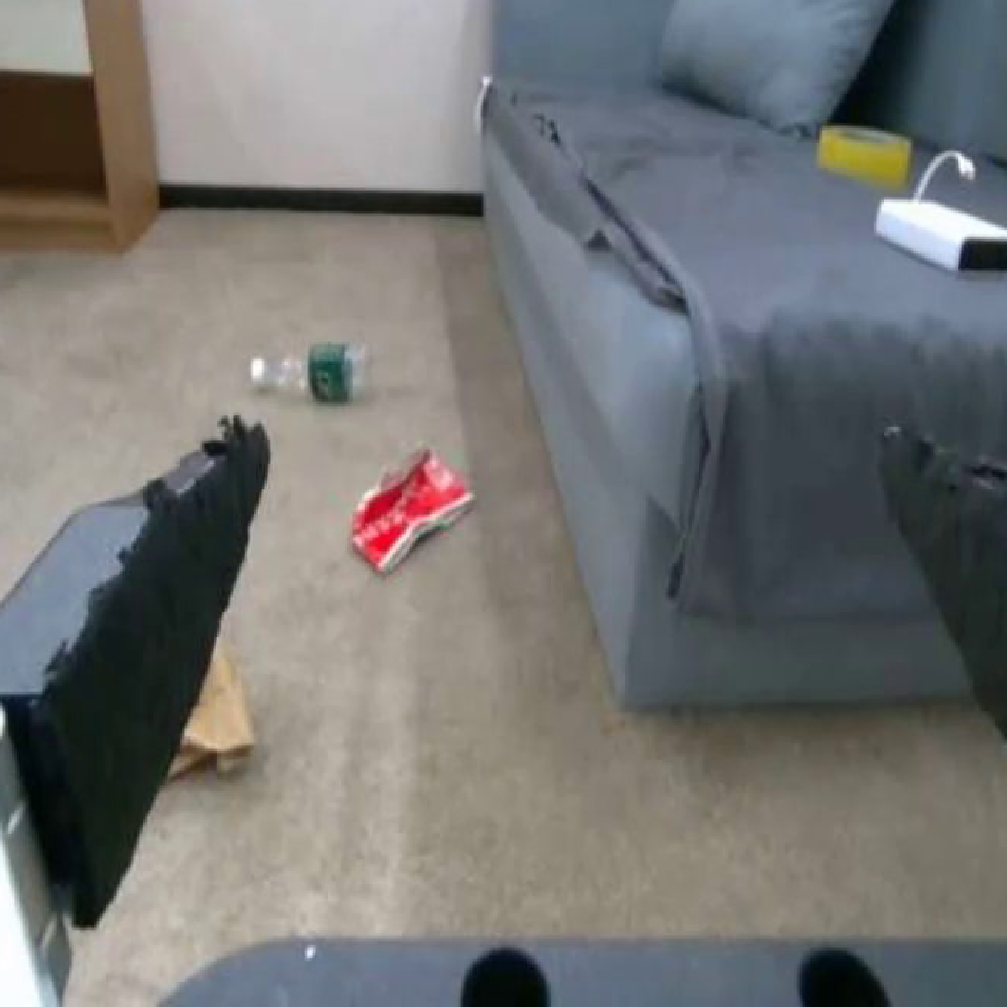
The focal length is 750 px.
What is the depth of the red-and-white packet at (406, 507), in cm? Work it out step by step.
Real span: about 15.5 cm
Edge pixels: (354, 547), (452, 473)
Span in pixels = sqrt((452 - 354)^2 + (547 - 473)^2) = 123 px
Depth = focal length * real span / span in pixels = 750 * 15.5 / 123 = 94.5 cm
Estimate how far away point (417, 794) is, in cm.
63.4
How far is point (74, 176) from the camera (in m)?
1.81
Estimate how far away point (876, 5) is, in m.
1.17
